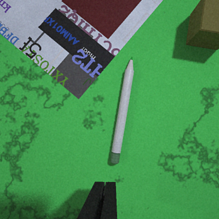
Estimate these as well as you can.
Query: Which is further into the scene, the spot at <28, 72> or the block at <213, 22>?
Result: The spot at <28, 72>
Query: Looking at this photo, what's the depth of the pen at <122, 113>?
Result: About 15.2 cm
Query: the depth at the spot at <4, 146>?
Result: About 16.4 cm
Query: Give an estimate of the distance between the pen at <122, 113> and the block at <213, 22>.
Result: About 10.1 cm
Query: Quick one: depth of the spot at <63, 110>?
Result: About 16.3 cm
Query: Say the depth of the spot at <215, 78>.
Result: About 15.7 cm
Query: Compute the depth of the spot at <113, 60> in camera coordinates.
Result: About 16.2 cm
